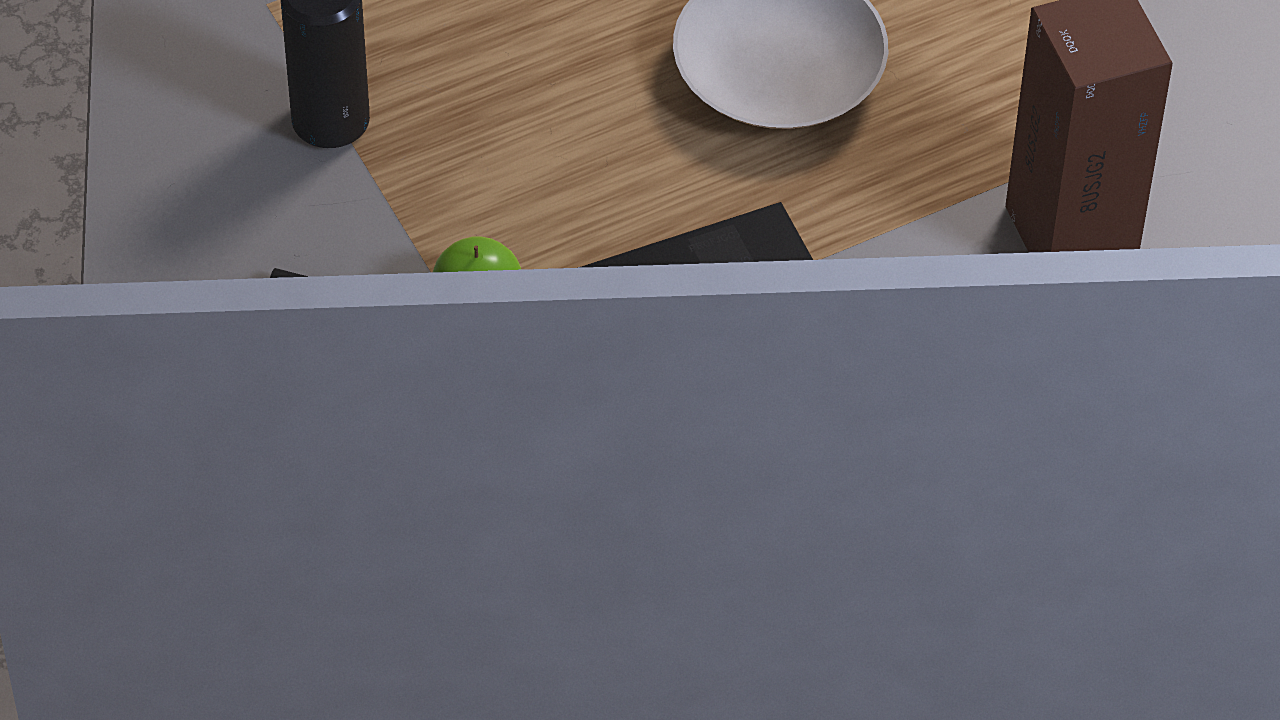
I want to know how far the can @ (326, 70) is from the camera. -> It's 2.72 metres away.
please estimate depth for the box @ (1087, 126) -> About 2.60 metres from the camera.
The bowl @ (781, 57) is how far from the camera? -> Roughly 2.84 metres.
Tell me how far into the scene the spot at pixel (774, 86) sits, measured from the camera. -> It's roughly 2.82 metres from the lens.
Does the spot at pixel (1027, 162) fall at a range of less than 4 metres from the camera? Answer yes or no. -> Yes
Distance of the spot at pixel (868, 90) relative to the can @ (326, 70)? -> Somewhere around 0.37 metres.
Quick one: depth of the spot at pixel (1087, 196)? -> 2.66 metres.
